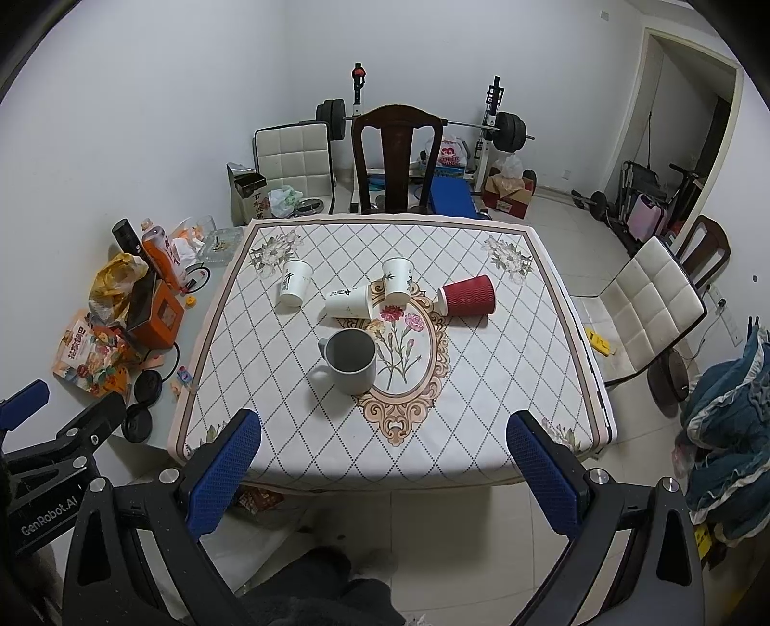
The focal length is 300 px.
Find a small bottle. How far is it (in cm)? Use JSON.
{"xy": [156, 244], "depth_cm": 55.4}
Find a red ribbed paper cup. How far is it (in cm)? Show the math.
Pixel: (471, 296)
Edges: (437, 301), (494, 293)
Size in pixels = √((494 - 437)² + (301 - 293)²) = 58 px
Actual size ≈ 12.2 cm
Distance from the camera = focal length · actual size / size in pixels = 300 · 12.2 / 58 = 63.1 cm
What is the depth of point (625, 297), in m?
0.93
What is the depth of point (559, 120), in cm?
181.4
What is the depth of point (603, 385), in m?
0.54
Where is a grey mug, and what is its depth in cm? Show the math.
Pixel: (349, 353)
Edges: (340, 331), (367, 391)
Size in pixels = √((367 - 340)² + (391 - 331)²) = 66 px
Actual size ≈ 11.5 cm
Distance from the camera = focal length · actual size / size in pixels = 300 · 11.5 / 66 = 52.3 cm
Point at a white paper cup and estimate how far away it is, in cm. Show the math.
Pixel: (397, 270)
Edges: (398, 257), (398, 306)
Size in pixels = 306 - 257 = 49 px
Actual size ≈ 10.8 cm
Distance from the camera = focal length · actual size / size in pixels = 300 · 10.8 / 49 = 66.1 cm
